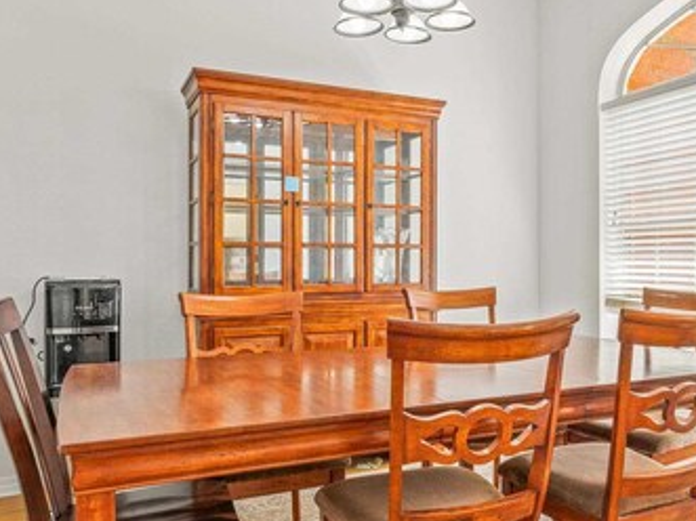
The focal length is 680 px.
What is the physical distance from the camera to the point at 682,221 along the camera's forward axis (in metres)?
3.57

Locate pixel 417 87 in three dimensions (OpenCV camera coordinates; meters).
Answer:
(0.45, -1.10, 4.30)

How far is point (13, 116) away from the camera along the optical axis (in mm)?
3488

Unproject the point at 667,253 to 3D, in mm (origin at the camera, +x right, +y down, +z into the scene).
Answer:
(1807, -40, 3667)

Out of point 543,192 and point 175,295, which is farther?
point 543,192

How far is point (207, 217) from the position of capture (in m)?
3.36

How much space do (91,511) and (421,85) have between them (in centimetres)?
344

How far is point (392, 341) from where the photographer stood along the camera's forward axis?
57.4 inches

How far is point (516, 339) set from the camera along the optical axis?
1.48 meters

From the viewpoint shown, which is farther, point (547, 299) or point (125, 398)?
point (547, 299)

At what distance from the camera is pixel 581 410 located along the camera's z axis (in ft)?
5.97

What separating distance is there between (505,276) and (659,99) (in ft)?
4.86

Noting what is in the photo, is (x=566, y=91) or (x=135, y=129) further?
(x=566, y=91)

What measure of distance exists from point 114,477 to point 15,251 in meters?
2.38

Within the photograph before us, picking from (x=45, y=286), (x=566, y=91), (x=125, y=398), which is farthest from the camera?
(x=566, y=91)

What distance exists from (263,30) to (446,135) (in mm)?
1307

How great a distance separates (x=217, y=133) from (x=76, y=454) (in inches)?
86.3

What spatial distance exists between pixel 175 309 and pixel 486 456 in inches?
97.4

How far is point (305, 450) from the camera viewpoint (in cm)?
157

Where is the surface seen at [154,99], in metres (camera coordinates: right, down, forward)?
(-1.00, -0.84, 3.71)

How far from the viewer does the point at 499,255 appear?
14.8 ft

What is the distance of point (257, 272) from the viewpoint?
3.46 metres

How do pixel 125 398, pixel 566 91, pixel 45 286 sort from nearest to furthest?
pixel 125 398
pixel 45 286
pixel 566 91
